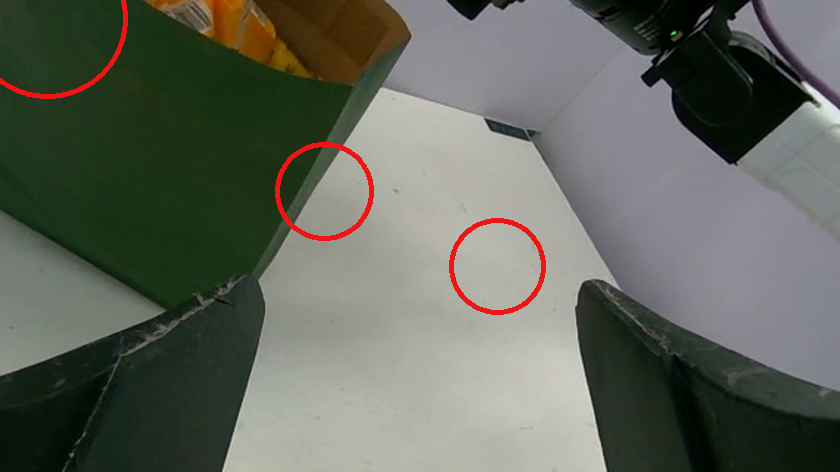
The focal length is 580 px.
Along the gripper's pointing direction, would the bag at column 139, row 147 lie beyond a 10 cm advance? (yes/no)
Yes
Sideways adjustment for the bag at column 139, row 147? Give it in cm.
18.4 left
